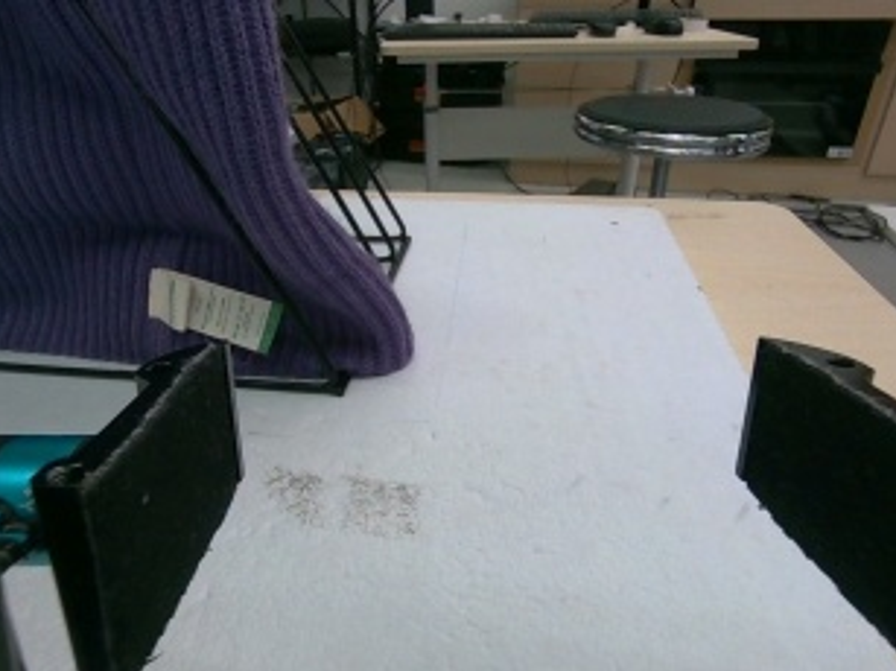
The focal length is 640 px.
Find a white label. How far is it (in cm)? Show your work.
Location: (202, 307)
Edge pixels: (204, 331), (218, 287)
Size in the image = √((218 − 204)² + (331 − 287)²) = 46 px
Actual size ≈ 1.8 cm
Depth = focal length × actual size / size in the image = 640 × 1.8 / 46 = 25.0 cm
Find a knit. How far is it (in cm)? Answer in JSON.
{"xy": [74, 205], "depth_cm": 24.4}
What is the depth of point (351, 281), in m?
0.228
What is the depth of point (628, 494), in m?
0.198
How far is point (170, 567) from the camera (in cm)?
7.8
